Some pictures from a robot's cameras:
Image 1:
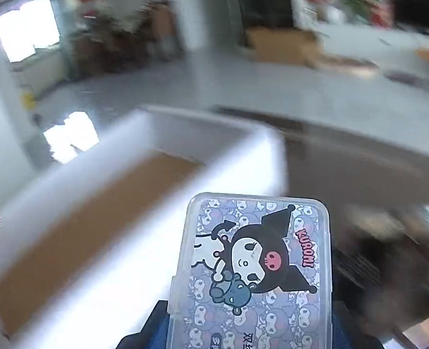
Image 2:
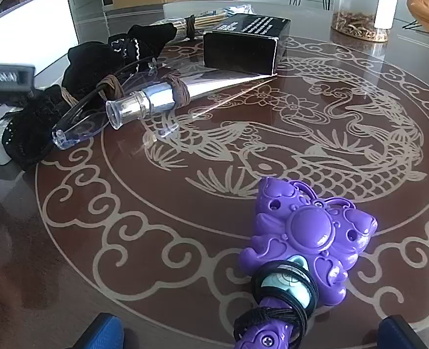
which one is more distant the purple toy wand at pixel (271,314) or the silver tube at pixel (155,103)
silver tube
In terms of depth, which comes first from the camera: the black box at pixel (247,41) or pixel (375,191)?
pixel (375,191)
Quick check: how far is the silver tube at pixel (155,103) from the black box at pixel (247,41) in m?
0.09
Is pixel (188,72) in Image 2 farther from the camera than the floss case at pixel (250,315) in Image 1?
yes
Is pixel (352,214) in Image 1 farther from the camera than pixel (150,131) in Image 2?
yes
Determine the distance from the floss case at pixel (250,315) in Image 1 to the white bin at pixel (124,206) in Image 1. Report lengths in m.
0.45
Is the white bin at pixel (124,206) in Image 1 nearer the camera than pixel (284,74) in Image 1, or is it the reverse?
white bin at pixel (124,206) in Image 1
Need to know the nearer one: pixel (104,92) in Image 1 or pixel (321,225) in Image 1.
pixel (321,225) in Image 1
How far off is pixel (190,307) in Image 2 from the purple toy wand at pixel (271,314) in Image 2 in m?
0.04
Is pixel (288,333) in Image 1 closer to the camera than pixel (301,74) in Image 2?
yes
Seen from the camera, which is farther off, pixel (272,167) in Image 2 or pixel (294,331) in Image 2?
pixel (272,167) in Image 2
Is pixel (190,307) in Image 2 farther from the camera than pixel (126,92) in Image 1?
no
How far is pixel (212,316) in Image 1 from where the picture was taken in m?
0.10
